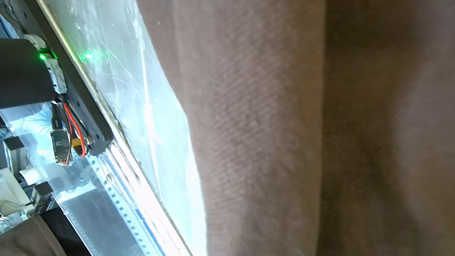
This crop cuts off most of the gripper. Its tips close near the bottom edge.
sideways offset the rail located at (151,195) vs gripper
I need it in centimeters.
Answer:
left 12.1cm
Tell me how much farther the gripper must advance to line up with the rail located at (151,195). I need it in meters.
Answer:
0.121m
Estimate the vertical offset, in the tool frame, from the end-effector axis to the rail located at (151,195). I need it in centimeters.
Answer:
down 6.8cm
